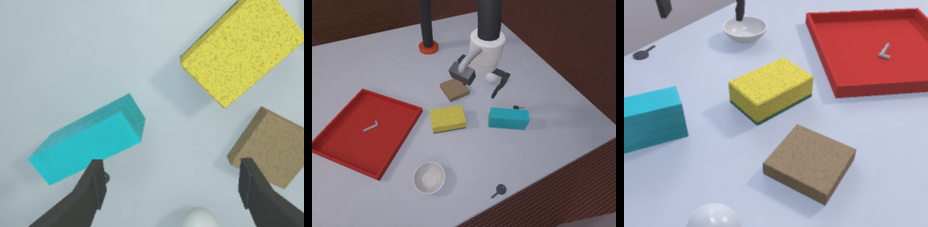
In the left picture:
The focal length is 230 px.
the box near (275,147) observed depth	29.1 centimetres
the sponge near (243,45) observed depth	22.4 centimetres
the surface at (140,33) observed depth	26.3 centimetres
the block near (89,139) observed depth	25.8 centimetres
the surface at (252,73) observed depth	23.5 centimetres
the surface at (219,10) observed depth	24.7 centimetres
